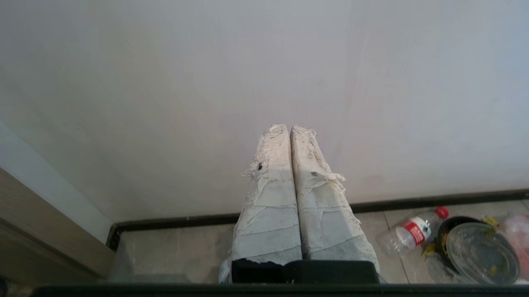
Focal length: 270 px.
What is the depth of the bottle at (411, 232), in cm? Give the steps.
Actual span ≈ 21.6 cm
Edge pixels: (383, 249), (448, 212)
Span in the image = √((448 − 383)² + (249 − 212)²) = 75 px
Distance = focal length × actual span ÷ span in the image = 270 × 21.6 ÷ 75 = 77.8 cm
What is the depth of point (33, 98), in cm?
46.5
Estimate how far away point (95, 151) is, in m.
0.57
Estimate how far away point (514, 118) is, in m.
0.56
